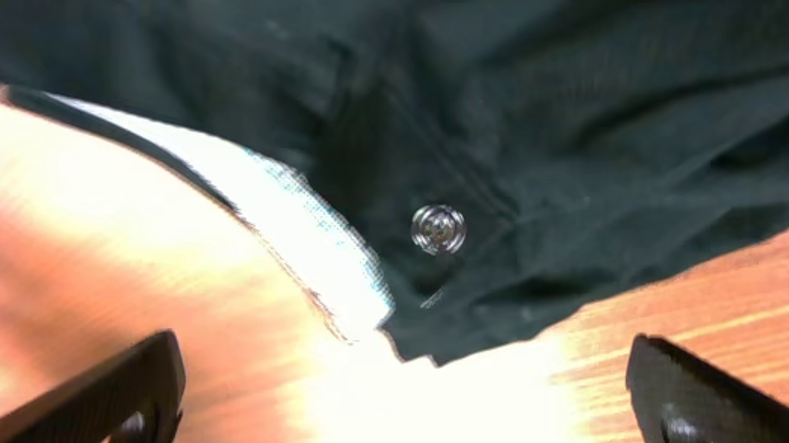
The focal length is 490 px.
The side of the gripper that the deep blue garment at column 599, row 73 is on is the right.
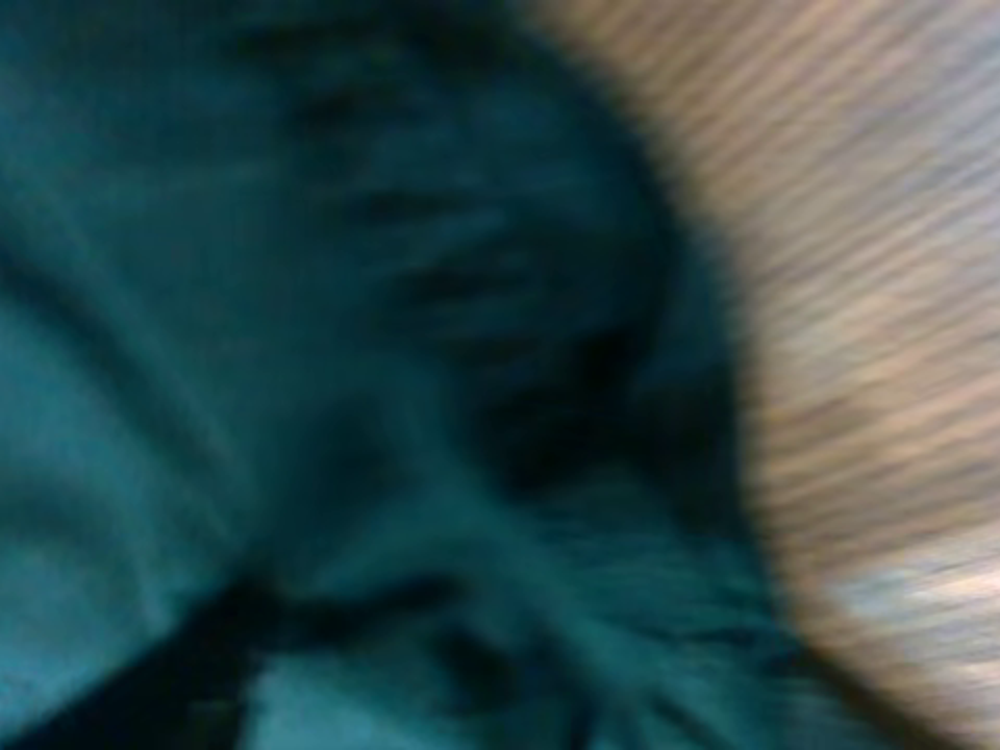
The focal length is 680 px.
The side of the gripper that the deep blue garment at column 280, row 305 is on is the left.
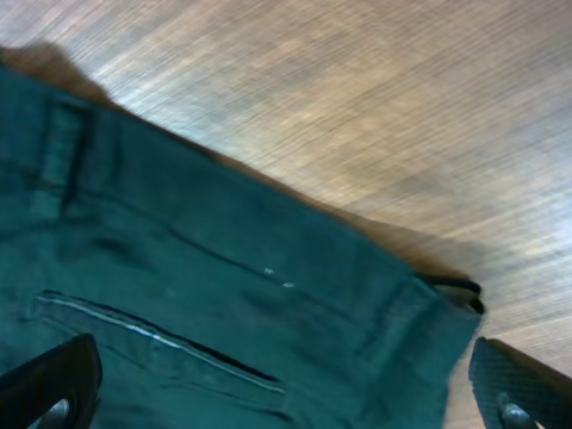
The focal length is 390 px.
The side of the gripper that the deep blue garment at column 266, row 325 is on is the left.
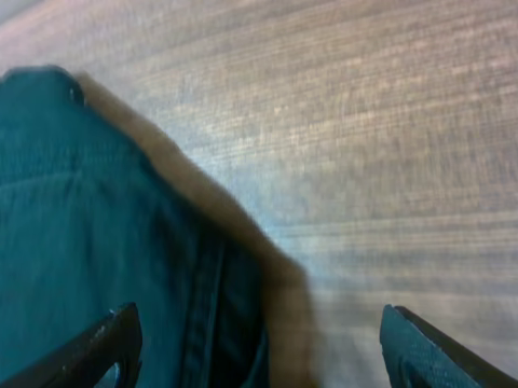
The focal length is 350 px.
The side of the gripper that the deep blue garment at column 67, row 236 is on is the left.
